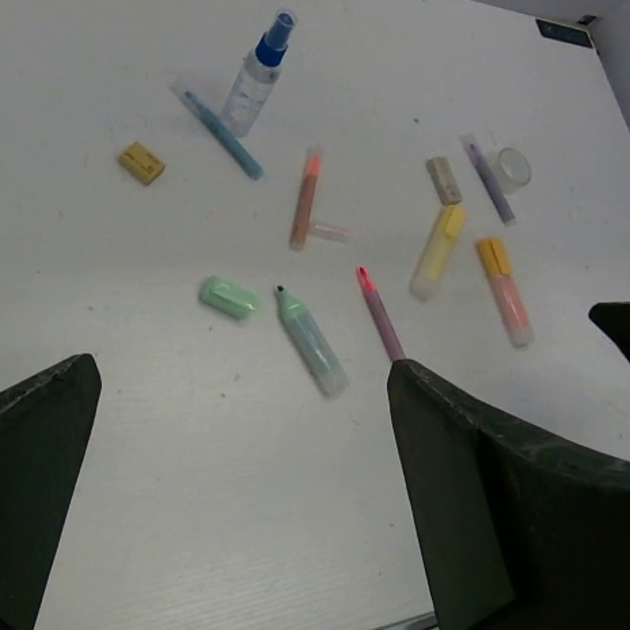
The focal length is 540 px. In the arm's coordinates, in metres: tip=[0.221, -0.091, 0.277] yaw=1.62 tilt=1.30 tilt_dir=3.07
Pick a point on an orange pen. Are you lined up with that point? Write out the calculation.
Orange pen: pixel (314, 158)
Where the gripper would land if lowered vertically: (114, 463)
Offset right in the picture ≈ 0.161 m
Offset up in the picture ≈ 0.297 m
Picture right, in the arm's axes = (cos(yaw), sin(yaw)) = (cos(1.62), sin(1.62)) = (-0.049, 0.999)
Picture up, in the arm's axes = (-sin(yaw), cos(yaw)) = (-0.999, -0.049)
Move = offset right * picture right + offset up * picture up = 0.161 * (-0.049, 0.999) + 0.297 * (-0.999, -0.049) = (-0.305, 0.146) m
New position = tip + move = (0.221, -0.091) + (-0.305, 0.146) = (-0.084, 0.055) m
Distance to move = sqrt((-0.305)^2 + 0.146^2) = 0.338 m
Lined up (within 0.02 m)? 0.338 >= 0.02, so no
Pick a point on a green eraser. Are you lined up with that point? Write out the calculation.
Green eraser: pixel (220, 293)
Where the gripper would land if lowered vertically: (114, 463)
Offset right in the picture ≈ 0.069 m
Offset up in the picture ≈ 0.134 m
Picture right, in the arm's axes = (cos(yaw), sin(yaw)) = (cos(1.62), sin(1.62)) = (-0.049, 0.999)
Picture up, in the arm's axes = (-sin(yaw), cos(yaw)) = (-0.999, -0.049)
Move = offset right * picture right + offset up * picture up = 0.069 * (-0.049, 0.999) + 0.134 * (-0.999, -0.049) = (-0.137, 0.062) m
New position = tip + move = (0.221, -0.091) + (-0.137, 0.062) = (0.084, -0.029) m
Distance to move = sqrt((-0.137)^2 + 0.062^2) = 0.150 m
Lined up (within 0.02 m)? 0.150 >= 0.02, so no
